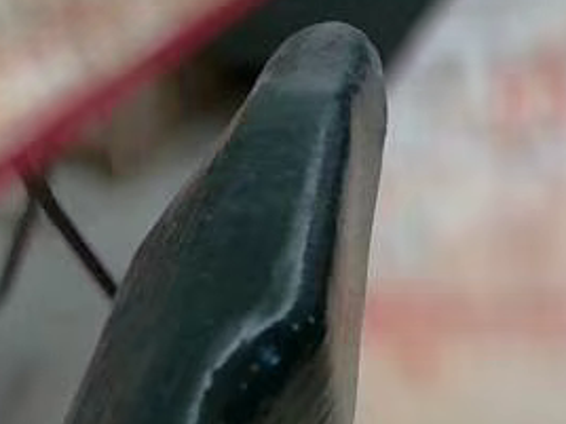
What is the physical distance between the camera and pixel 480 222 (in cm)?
35.2

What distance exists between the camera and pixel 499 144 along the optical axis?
0.408 metres

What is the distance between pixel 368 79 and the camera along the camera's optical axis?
0.082 meters

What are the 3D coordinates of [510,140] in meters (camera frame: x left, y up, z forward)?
(-0.111, 0.035, 0.411)

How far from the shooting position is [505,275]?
1.053ft

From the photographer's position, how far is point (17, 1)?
0.629 metres

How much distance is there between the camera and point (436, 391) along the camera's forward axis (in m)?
0.275

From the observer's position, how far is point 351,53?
83 millimetres

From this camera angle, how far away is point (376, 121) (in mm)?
84

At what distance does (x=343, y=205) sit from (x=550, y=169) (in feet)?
1.117

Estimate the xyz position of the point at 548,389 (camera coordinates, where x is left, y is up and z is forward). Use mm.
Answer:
(-83, -55, 270)

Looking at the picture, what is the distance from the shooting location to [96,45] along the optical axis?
1.802 feet

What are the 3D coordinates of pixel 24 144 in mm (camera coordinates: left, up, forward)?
(128, 35, 439)
